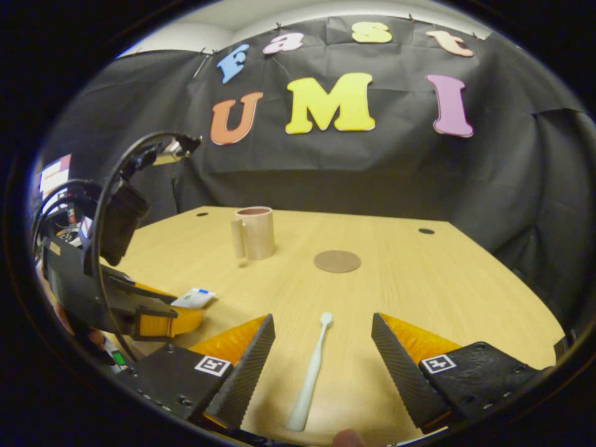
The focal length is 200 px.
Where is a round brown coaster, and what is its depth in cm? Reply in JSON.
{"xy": [338, 261], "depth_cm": 39.7}
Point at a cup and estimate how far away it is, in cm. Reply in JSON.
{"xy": [252, 224], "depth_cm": 36.2}
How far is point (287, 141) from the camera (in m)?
0.745
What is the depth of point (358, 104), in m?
0.629
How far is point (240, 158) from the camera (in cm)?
81.3
